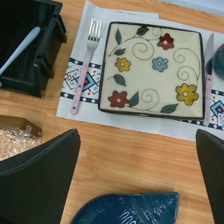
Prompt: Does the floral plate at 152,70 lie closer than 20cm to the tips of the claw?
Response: no

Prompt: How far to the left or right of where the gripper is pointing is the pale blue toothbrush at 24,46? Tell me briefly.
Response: Approximately 22.4cm to the left.

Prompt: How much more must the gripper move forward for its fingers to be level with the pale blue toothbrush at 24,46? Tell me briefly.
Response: 27.2cm in the pointing direction.

